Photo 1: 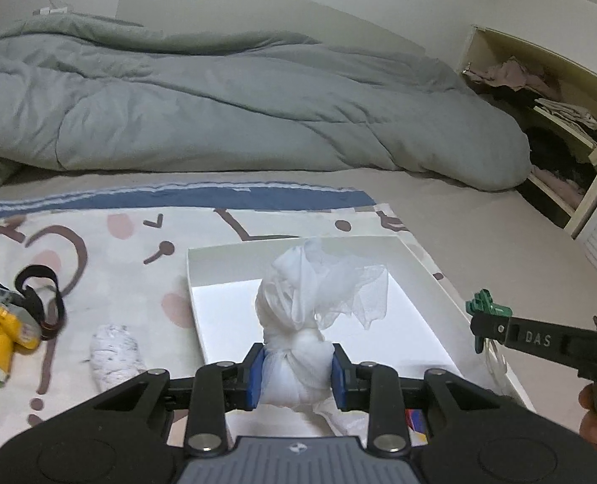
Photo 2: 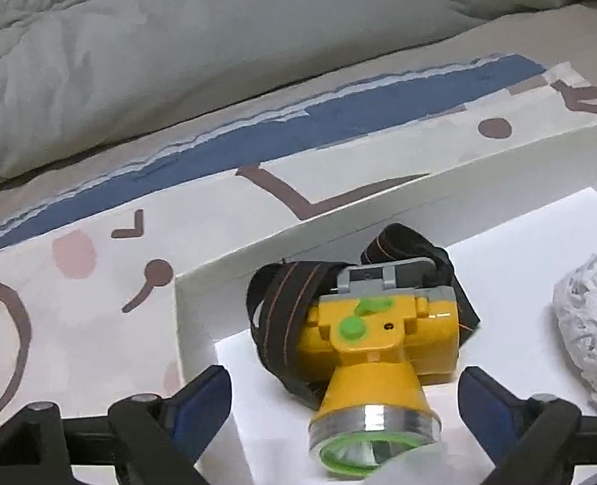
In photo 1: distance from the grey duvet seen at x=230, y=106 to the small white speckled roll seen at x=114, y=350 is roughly 48 cm
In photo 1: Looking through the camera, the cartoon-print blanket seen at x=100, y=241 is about 31 cm away.
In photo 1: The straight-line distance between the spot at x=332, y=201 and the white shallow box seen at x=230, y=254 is 26 cm.
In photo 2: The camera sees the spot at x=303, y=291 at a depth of 20 cm.
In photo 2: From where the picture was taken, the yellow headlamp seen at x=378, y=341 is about 18 cm away.
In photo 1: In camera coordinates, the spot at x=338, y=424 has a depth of 21 cm.
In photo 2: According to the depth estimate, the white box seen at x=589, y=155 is 26 cm from the camera.
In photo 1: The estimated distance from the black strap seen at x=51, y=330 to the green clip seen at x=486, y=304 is 39 cm.
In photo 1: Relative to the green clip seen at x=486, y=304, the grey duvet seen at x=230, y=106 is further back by 33 cm.
